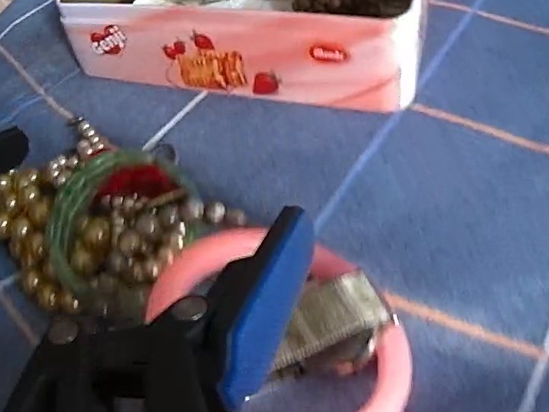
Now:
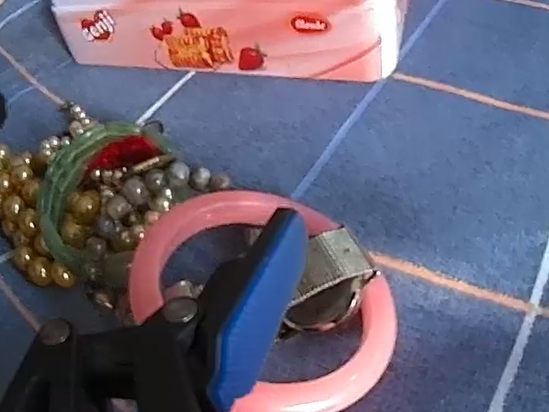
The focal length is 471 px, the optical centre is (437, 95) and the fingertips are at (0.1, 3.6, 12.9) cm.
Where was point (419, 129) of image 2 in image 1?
[437, 165]
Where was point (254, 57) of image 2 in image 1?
[269, 82]
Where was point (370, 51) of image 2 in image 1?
[389, 83]
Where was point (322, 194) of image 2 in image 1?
[338, 232]
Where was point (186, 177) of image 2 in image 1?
[200, 212]
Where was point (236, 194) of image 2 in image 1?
[252, 232]
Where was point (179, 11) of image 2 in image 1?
[193, 32]
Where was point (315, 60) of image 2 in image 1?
[332, 88]
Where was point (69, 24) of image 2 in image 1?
[78, 35]
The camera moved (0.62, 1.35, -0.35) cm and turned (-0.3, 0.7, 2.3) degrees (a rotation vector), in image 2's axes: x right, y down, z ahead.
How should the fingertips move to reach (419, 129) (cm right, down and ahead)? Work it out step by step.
Same point in image 1: (437, 165)
Lens distortion: small
With the camera's turn undone = (437, 165) rotated by (0.3, -0.7, -2.3) degrees = (434, 163)
Parallax in y = 163 - 129 = 34 px
Pixels from centre = 163 - 95 = 68 px
Depth = (focal length × move down - pixels from centre × move ahead) / parallax = (471 × 1.35 - 68 × (-0.35)) / 34 = (635.85 - (-23.8)) / 34 = 659.65 / 34 = 19.4 cm
Right of the camera = (x - centre x) × depth / focal length = (419 - 437) × 19.4 / 471 = -0.7 cm
Down from the camera = (y - centre y) × depth / focal length = (129 - 95) × 19.4 / 471 = 1.4 cm
Offset = (right, down, depth) - fingertips = (-0.7, 1.4, 19.4) - (0.1, 3.6, 12.9) = (-0.8, -2.2, 6.5) cm
Would the fingertips close on that exact spot? no
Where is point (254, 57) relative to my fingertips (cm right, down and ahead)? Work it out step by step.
Same point in image 1: (269, 82)
Lens distortion: too large to triangulate
Depth ≈ 20.2 cm
Right of the camera ≈ -8.3 cm
Down from the camera ≈ -1.7 cm
Offset = (right, down, depth) - fingertips = (-8.3, -1.7, 20.2) - (0.1, 3.6, 12.9) = (-8.4, -5.3, 7.3) cm
Would the fingertips close on that exact spot? no
